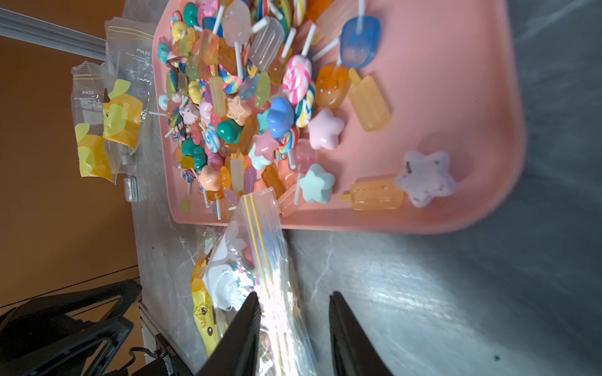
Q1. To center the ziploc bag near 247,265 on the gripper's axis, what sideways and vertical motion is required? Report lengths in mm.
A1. 35 millimeters to the left, 31 millimeters down

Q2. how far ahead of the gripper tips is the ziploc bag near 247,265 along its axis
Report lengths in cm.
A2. about 5.0 centimeters

